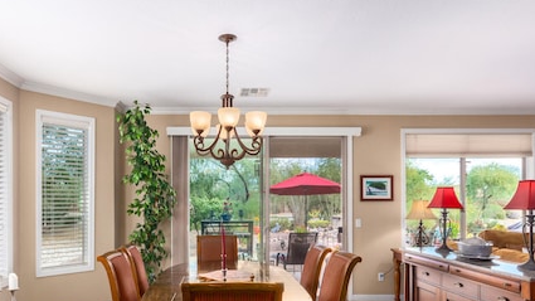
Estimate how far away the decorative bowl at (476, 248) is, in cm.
277.7
